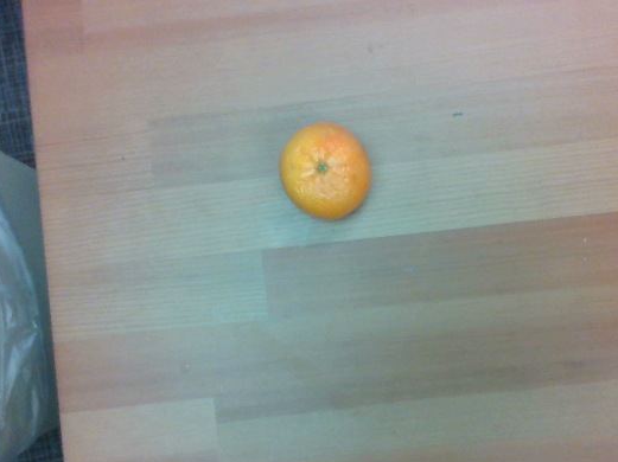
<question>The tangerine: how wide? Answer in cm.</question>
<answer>5.1</answer>
